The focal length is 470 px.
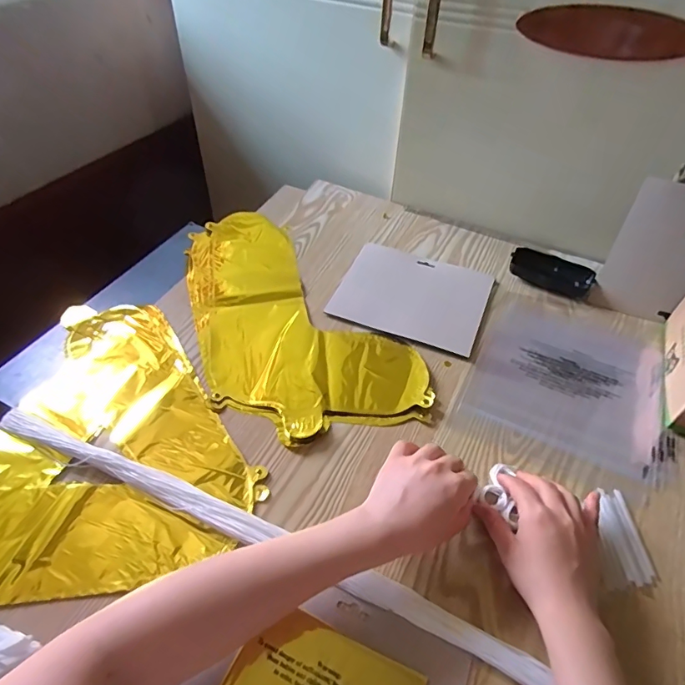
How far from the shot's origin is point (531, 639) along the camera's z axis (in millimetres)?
378

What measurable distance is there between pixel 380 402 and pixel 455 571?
18.8cm

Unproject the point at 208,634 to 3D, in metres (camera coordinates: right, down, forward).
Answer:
(-0.089, 0.193, 0.299)

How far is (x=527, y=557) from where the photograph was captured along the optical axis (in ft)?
1.228

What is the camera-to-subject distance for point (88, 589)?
1.287 feet

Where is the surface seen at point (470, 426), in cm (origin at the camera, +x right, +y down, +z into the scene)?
(14.0, 9.3, 52.0)

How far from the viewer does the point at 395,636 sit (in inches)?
14.82

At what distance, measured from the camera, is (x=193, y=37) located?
94.7cm

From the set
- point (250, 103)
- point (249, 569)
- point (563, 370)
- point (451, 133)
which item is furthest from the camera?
point (250, 103)

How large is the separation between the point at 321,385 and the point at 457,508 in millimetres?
209

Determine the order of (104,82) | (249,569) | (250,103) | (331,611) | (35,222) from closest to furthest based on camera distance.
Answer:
(249,569) < (331,611) < (35,222) < (104,82) < (250,103)

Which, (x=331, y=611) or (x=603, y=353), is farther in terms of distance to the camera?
(x=603, y=353)

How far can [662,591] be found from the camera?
40.9cm

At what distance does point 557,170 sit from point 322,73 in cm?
67.4

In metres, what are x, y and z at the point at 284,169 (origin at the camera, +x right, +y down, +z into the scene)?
(-0.159, -0.459, 1.282)

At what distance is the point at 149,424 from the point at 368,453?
9.27 inches

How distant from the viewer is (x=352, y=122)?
51.06 inches

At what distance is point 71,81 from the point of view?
0.948m

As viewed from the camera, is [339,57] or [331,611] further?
[339,57]

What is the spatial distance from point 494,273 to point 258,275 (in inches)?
13.60

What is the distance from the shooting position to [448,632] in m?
0.374

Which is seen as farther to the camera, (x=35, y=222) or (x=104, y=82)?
(x=104, y=82)

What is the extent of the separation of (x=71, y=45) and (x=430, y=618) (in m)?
1.130
